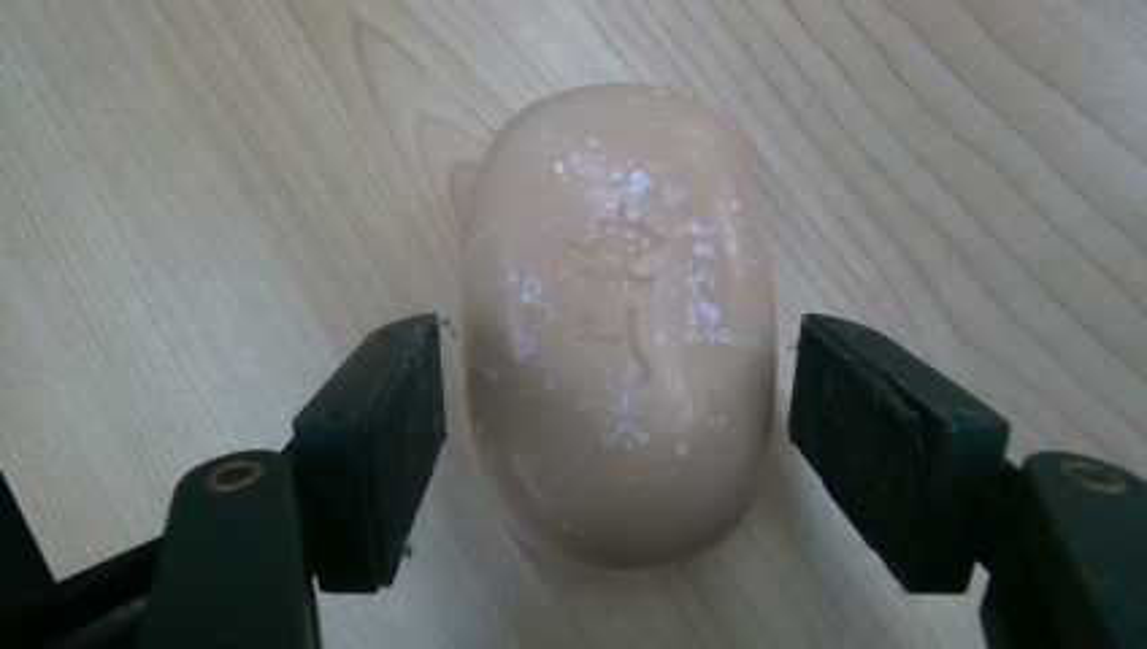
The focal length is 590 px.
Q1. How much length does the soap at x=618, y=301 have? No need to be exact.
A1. 3 inches

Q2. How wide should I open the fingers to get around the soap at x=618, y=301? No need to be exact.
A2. 2 inches

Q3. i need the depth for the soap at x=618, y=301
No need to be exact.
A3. 3 inches

